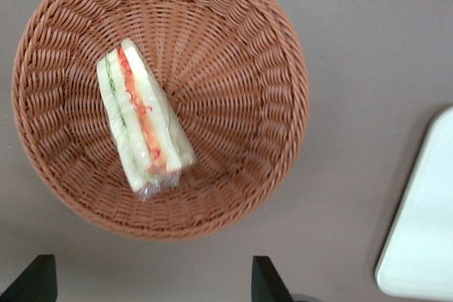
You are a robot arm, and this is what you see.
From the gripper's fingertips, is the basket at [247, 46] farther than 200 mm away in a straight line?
Yes
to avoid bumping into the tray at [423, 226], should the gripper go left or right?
Left
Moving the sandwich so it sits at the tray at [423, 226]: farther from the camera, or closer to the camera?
Farther
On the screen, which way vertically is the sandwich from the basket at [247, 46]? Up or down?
Down
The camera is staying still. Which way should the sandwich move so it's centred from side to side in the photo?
Right
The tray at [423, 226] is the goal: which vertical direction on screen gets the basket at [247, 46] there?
Down
